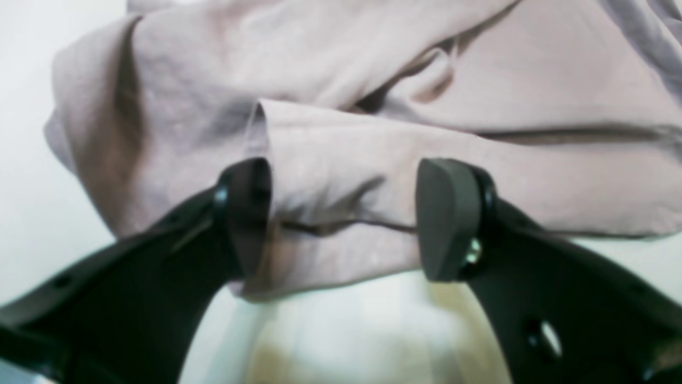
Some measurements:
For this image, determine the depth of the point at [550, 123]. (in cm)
18.2
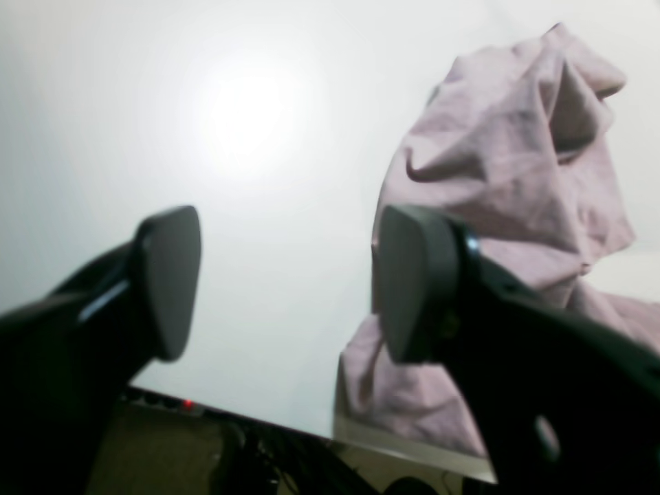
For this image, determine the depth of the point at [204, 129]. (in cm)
23.9
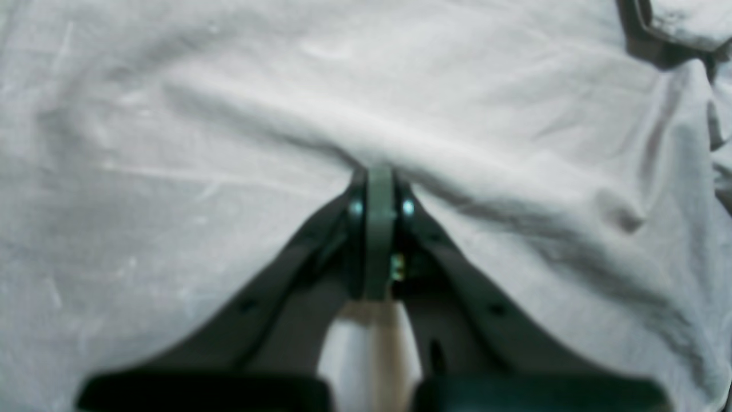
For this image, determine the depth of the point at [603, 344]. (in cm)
14.5
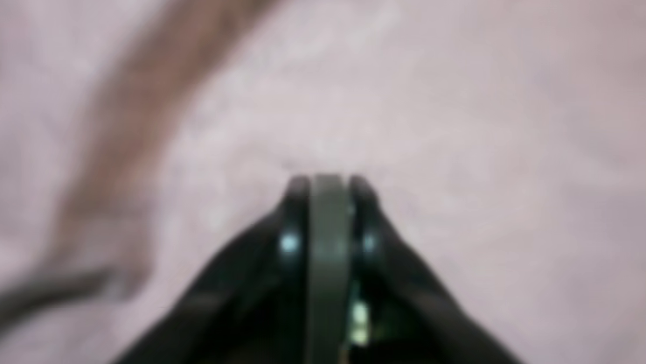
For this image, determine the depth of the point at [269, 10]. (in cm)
12.7
